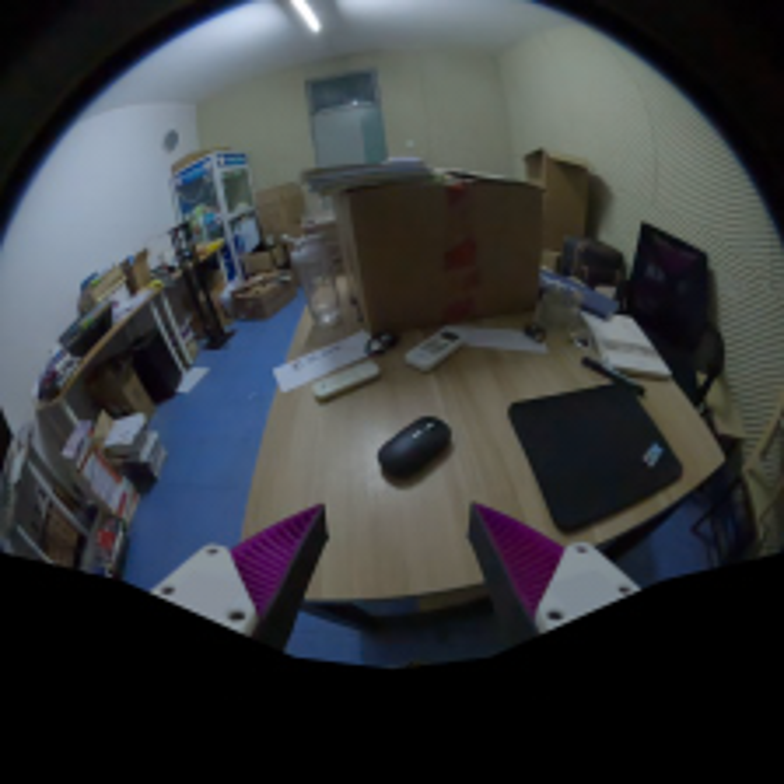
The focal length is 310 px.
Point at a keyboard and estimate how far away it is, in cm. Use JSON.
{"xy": [348, 383], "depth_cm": 50.8}
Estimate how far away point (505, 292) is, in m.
0.619
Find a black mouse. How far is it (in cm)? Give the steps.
Location: (414, 446)
Edges: (382, 473), (447, 425)
Size in pixels = √((447 − 382)² + (473 − 425)²) = 81 px
Real size ≈ 10.2 cm
Depth = focal length × real size / size in pixels = 310 × 10.2 / 81 = 39.0 cm
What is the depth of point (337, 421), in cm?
45.6
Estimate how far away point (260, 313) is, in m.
2.509
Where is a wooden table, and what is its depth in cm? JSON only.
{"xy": [351, 491], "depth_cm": 35.9}
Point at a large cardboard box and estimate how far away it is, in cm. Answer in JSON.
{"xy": [435, 246], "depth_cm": 52.6}
